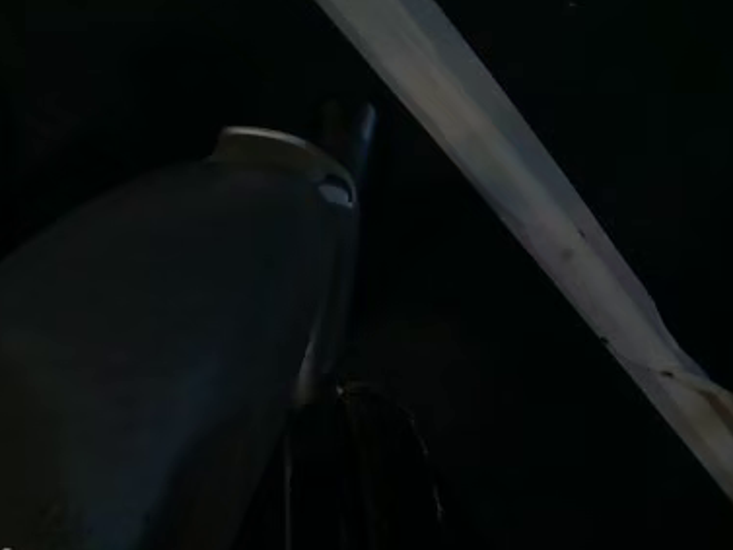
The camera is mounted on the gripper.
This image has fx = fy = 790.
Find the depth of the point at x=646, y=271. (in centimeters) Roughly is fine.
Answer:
68 centimeters
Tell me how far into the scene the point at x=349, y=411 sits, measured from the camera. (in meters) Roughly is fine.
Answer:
0.09 meters
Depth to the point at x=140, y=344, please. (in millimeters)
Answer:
104 millimeters
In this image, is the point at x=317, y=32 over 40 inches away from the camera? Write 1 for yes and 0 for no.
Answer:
0
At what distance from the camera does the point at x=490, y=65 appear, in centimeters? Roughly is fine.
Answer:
63 centimeters
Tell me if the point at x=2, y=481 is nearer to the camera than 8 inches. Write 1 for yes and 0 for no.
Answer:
1
